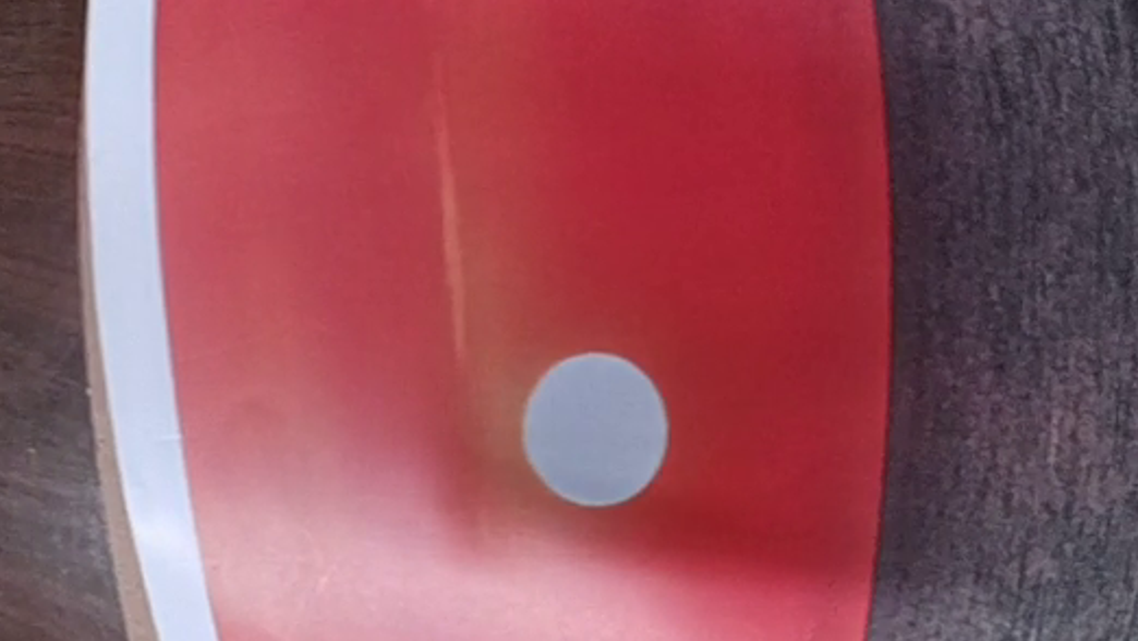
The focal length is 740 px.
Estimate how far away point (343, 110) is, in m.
0.121
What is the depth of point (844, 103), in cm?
10.8
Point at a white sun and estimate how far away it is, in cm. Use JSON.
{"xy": [591, 426], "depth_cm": 12.2}
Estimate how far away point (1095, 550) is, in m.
0.110
